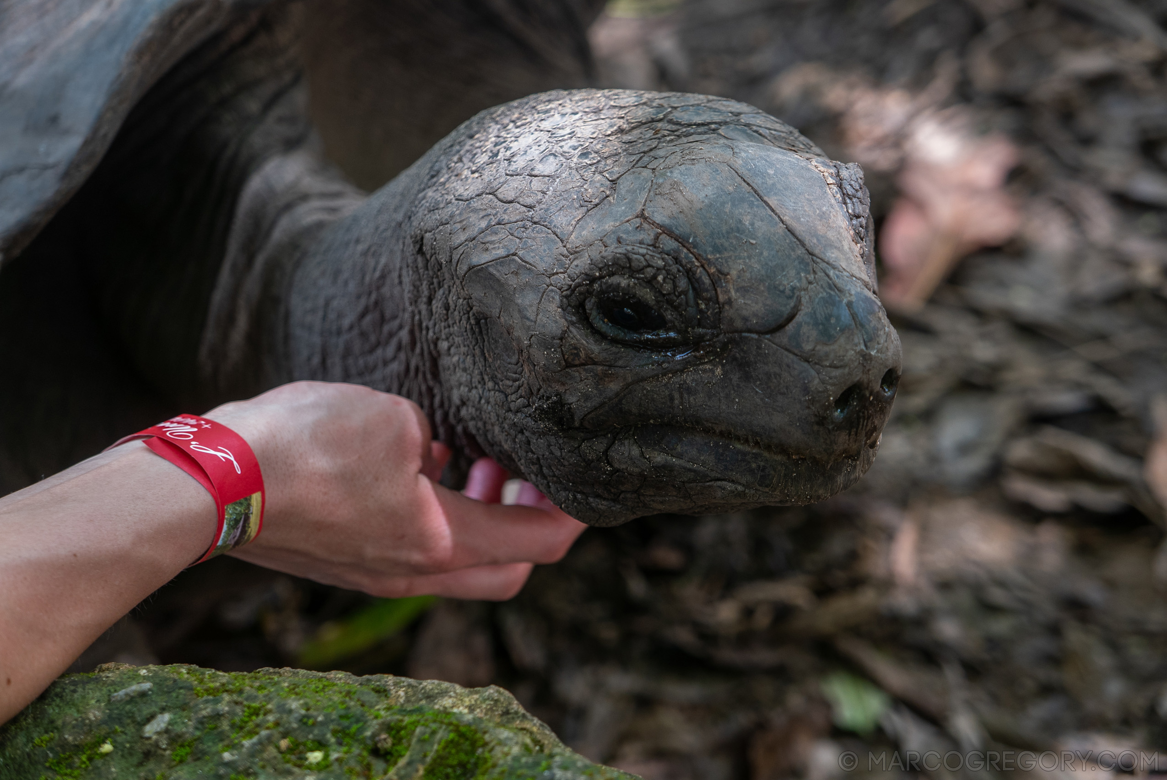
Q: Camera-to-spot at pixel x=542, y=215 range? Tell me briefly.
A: Roughly 350 mm from the viewpoint.
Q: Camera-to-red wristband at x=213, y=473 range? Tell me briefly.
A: Roughly 359 mm from the viewpoint.
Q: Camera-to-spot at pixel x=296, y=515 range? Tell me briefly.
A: Roughly 396 mm from the viewpoint.
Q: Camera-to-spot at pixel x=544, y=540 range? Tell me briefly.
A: Roughly 453 mm from the viewpoint.
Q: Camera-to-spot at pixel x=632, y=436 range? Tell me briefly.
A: Roughly 352 mm from the viewpoint.
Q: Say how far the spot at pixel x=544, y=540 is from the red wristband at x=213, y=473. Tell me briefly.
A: approx 151 mm
